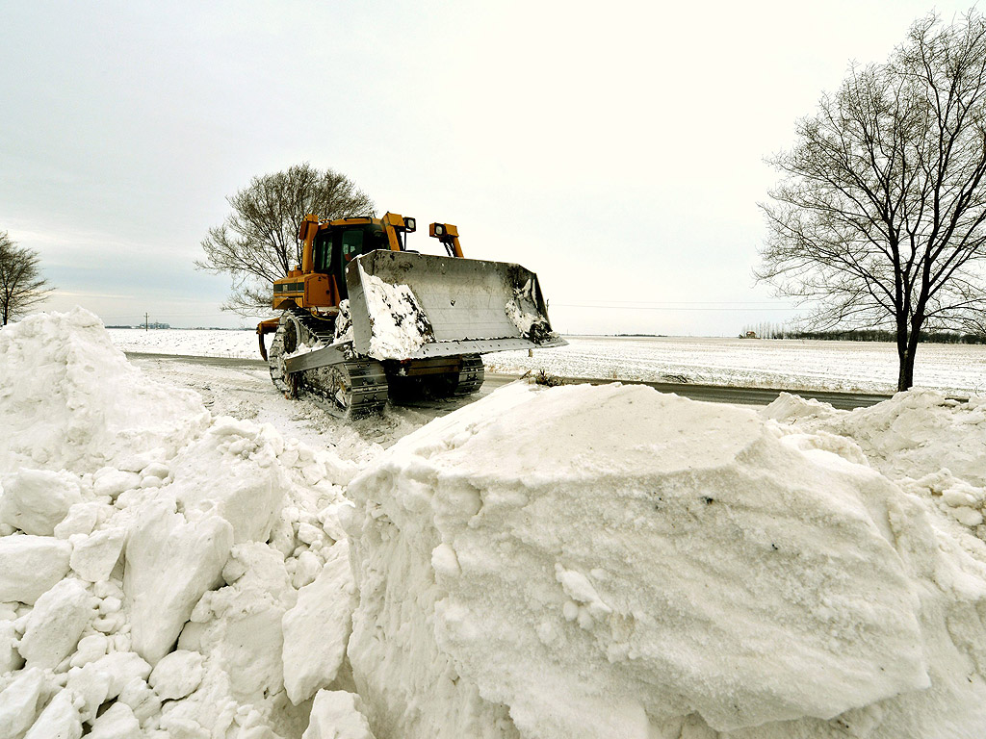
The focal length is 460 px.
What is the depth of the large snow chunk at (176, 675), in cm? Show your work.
Opposite edges: (150, 675), (203, 675)
True span ≈ 22.0 cm
Span in pixels = 203 - 150 = 53 px
Distance = focal length × true span / span in pixels = 460 × 22.0 / 53 = 190.9 cm
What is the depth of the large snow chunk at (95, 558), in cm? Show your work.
Opposite edges: (71, 554), (120, 554)
True span ≈ 24.0 cm
Span in pixels = 120 - 71 = 49 px
Distance = focal length × true span / span in pixels = 460 × 24.0 / 49 = 225.3 cm
